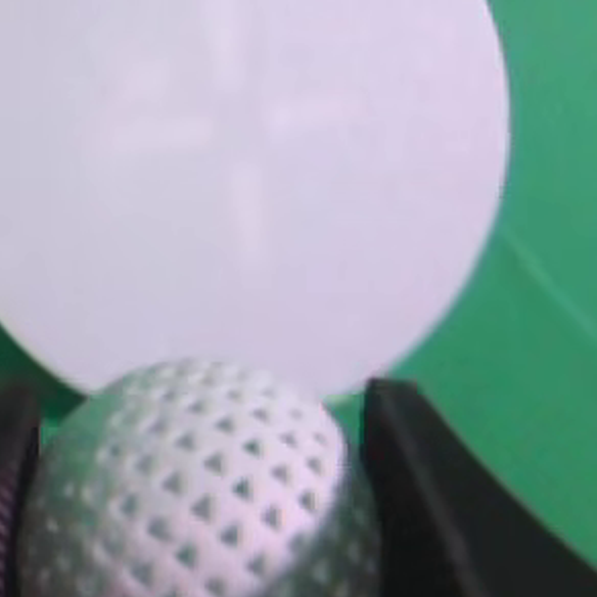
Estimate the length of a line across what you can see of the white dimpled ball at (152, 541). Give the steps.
Actual size ≈ 3.4 cm
Edges: (25, 541), (377, 541)
Size in pixels = 377 - 25 = 352 px
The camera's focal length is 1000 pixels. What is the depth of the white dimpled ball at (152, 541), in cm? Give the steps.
Distance = focal length × actual size / size in pixels = 1000 × 3.4 / 352 = 9.7 cm
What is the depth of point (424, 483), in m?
0.092
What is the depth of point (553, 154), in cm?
21.4
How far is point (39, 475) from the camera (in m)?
0.100
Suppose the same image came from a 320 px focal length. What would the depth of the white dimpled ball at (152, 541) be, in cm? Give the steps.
Distance = focal length × actual size / size in pixels = 320 × 3.4 / 352 = 3.1 cm
